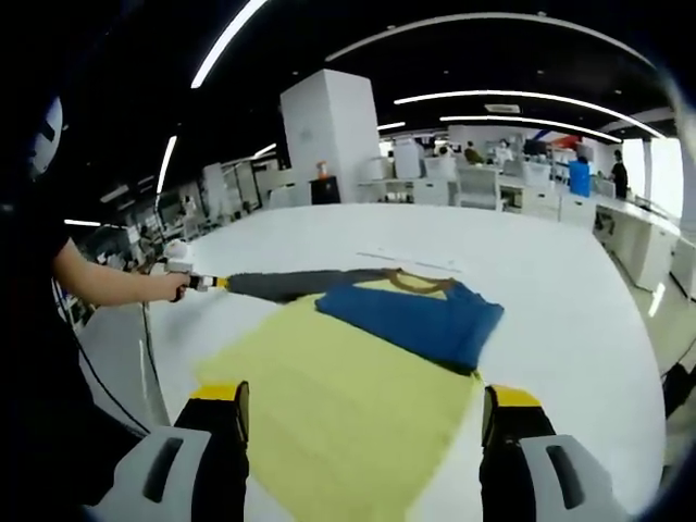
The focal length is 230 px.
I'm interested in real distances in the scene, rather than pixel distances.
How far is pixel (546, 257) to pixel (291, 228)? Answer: 97.9 centimeters.
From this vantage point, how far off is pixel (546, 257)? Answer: 45.9 centimeters.
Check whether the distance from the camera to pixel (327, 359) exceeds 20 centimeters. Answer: Yep.
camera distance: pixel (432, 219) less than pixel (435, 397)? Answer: Nope.
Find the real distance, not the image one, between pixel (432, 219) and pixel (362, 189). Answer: 229.0 centimeters.
